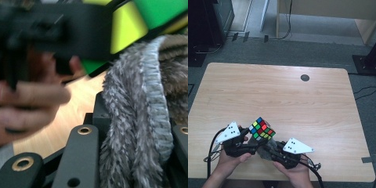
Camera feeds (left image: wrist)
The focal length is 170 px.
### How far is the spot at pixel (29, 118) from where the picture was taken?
14.9cm

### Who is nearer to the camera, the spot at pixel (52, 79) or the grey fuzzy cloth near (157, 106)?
the grey fuzzy cloth near (157, 106)

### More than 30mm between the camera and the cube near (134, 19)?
yes

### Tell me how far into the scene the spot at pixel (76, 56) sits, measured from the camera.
7.3cm

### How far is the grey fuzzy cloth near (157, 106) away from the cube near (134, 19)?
3.7cm

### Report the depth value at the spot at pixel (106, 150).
7.2cm

